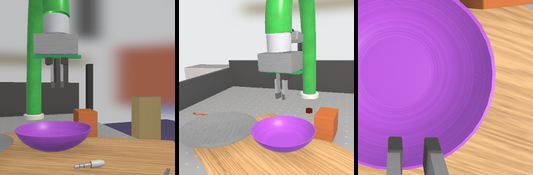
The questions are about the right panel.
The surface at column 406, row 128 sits 28.9 cm from the camera.
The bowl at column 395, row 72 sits 27.6 cm from the camera.
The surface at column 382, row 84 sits 27.7 cm from the camera.
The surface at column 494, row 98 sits 31.2 cm from the camera.
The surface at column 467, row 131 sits 27.1 cm from the camera.
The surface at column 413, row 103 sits 29.1 cm from the camera.
